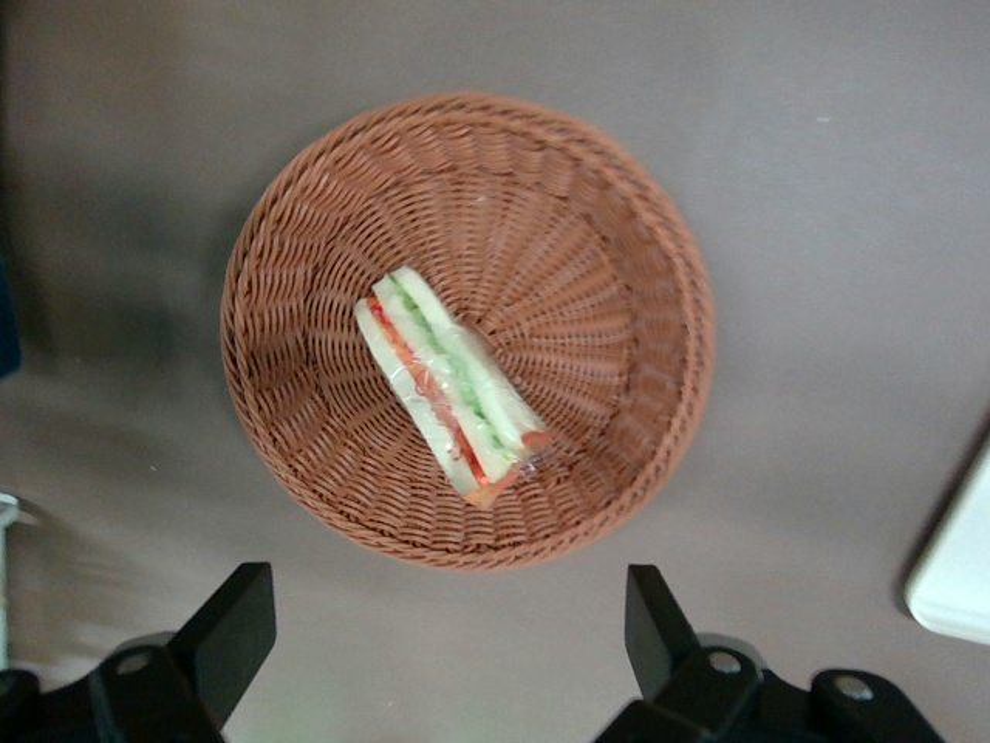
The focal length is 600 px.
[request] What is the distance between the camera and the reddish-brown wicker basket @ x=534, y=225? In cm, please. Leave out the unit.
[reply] 37.0
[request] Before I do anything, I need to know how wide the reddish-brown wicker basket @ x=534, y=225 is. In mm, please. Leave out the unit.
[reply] 287
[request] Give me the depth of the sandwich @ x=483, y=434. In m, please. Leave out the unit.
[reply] 0.305
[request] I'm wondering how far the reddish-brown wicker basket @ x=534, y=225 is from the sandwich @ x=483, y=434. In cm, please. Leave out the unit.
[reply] 14.2
